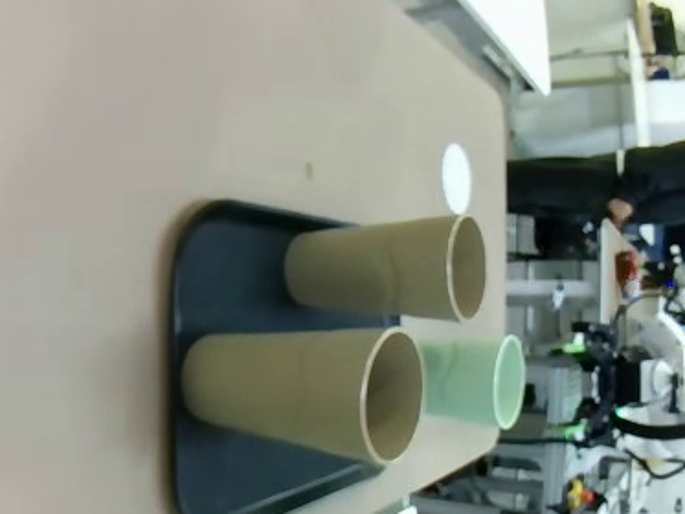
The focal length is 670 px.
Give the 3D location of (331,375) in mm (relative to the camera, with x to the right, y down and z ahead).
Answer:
(-6, 69, 387)

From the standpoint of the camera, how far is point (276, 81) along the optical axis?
0.574 meters

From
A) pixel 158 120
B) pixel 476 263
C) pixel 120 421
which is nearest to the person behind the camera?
pixel 120 421

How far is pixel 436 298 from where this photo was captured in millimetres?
493

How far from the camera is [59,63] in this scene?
383 mm

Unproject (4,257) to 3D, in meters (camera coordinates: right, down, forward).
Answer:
(-0.193, -0.003, 0.349)

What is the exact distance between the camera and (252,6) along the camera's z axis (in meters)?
0.547

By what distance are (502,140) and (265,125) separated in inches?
24.97

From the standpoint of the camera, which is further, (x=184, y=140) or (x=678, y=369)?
(x=678, y=369)

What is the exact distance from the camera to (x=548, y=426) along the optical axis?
85.47 inches

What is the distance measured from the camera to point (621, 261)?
217.8 cm

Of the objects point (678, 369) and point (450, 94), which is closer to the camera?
point (678, 369)

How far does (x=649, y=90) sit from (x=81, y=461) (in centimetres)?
374.0

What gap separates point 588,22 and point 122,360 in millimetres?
3734

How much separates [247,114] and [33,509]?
0.343m

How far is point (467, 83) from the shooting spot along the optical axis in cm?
96.8

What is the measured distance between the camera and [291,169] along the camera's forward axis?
23.25 inches

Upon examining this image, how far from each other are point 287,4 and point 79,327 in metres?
0.357

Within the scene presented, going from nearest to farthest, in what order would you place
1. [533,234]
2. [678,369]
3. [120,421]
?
[120,421] < [678,369] < [533,234]

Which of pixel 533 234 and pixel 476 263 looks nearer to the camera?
pixel 476 263

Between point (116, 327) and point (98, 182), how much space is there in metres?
0.095

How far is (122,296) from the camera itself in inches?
16.71

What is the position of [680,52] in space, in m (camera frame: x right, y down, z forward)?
(1.859, -1.176, 3.272)
